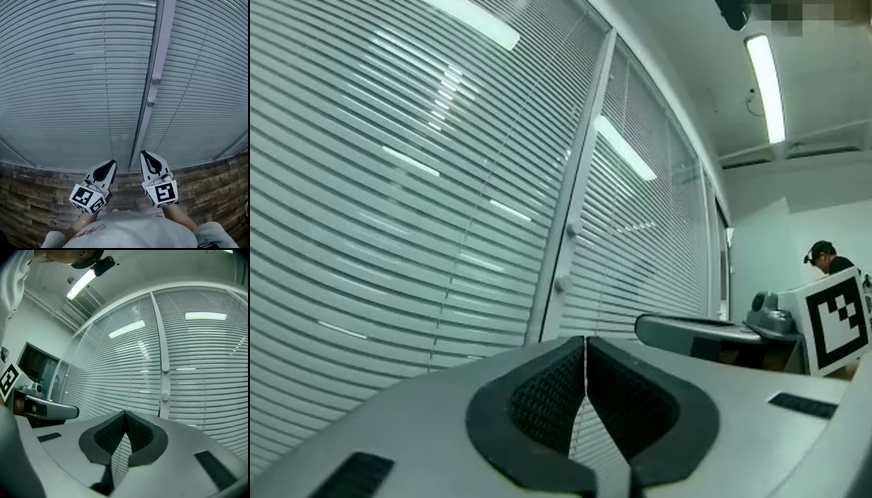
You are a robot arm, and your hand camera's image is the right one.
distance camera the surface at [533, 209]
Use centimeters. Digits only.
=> 40.0
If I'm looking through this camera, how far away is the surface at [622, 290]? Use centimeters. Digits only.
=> 54.4
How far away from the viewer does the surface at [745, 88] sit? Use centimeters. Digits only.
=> 154.7
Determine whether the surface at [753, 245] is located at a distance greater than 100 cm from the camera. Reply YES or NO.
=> YES
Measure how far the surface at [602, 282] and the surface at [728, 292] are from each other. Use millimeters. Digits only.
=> 2517
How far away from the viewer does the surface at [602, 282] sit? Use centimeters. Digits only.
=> 49.3
